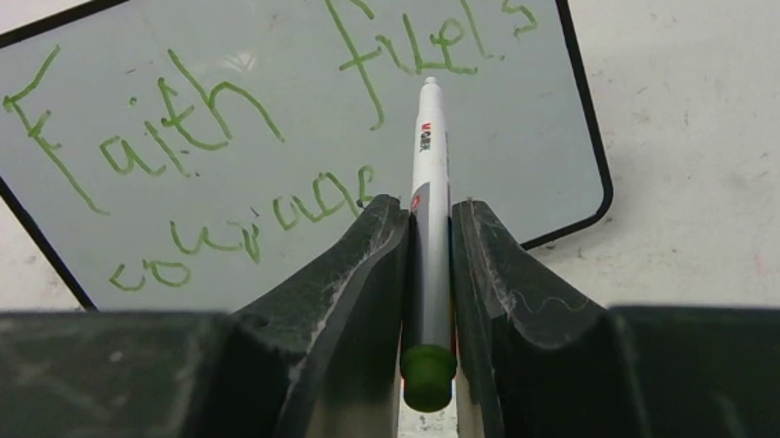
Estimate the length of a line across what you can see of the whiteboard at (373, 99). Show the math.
Physical size ≈ 29.9 cm
Opposite edges: (25, 226), (572, 28)
Size in pixels = √((572 - 25)² + (226 - 28)²) = 582 px
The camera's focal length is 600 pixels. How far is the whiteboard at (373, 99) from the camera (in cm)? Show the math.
Distance = focal length × physical size / size in pixels = 600 × 29.9 / 582 = 30.8 cm
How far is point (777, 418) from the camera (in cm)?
2.9
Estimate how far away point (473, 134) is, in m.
0.323
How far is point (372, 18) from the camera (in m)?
0.292
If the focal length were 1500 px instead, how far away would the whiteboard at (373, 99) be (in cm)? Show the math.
Distance = focal length × physical size / size in pixels = 1500 × 29.9 / 582 = 77.1 cm
